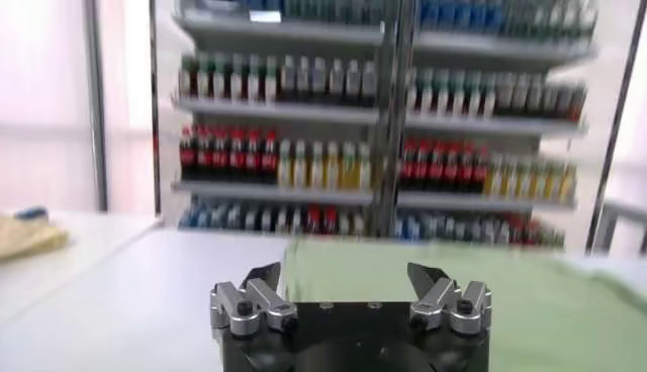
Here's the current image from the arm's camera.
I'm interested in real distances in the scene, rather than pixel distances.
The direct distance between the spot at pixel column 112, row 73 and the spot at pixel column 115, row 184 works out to 0.63 metres.
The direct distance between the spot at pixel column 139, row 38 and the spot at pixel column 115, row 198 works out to 0.92 metres.
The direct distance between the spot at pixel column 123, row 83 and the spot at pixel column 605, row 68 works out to 2.48 metres.
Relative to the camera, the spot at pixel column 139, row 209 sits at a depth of 2.04 metres.
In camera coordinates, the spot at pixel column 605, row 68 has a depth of 1.53 metres.
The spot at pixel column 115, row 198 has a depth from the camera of 1.96 metres.
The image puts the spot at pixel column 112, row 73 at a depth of 1.85 metres.
